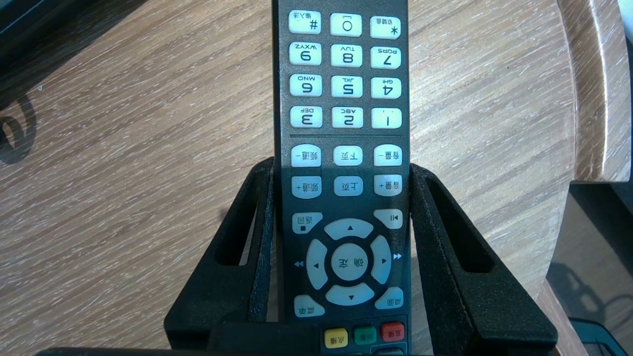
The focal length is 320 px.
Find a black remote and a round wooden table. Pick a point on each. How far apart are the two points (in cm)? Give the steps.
Black remote: at (346, 89), depth ≈ 12.6 cm
Round wooden table: at (598, 98), depth ≈ 14.0 cm
Offset across the image ≈ 11.3 cm
Depth offset = 14.0 - 12.6 = 1.4 cm
Total distance = sqrt(offset across the image^2 + depth offset^2) = sqrt(11.3^2 + 1.4^2) = 11.4 cm
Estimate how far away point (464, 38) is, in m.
0.14
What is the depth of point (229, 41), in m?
0.14
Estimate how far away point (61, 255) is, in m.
0.14
